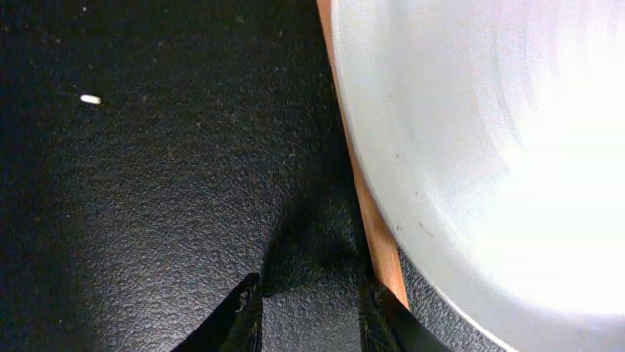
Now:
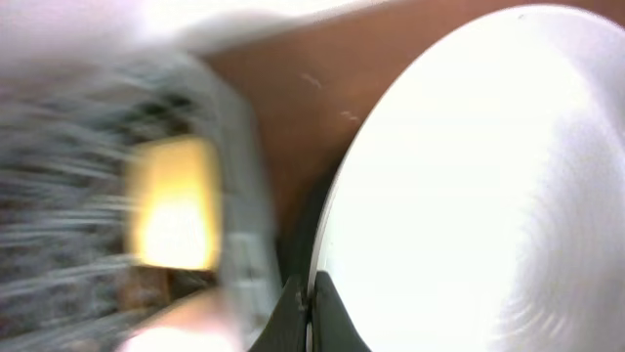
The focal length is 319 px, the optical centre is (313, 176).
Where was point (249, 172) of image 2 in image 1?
out of view
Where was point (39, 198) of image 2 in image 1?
out of view
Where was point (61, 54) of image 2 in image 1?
out of view
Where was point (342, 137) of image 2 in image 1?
out of view
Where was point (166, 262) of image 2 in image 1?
out of view
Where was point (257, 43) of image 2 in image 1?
out of view
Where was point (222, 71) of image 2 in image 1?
out of view
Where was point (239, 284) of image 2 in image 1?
out of view
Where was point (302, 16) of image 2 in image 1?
out of view
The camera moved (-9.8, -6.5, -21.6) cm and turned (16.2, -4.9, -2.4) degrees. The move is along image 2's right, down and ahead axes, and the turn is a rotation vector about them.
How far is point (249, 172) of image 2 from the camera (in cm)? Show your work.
Match in image 1: out of view, so can't triangulate
Depth by eye ≈ 35.0 cm
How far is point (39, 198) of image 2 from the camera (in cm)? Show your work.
Match in image 1: out of view, so can't triangulate
Depth by eye ≈ 35.6 cm
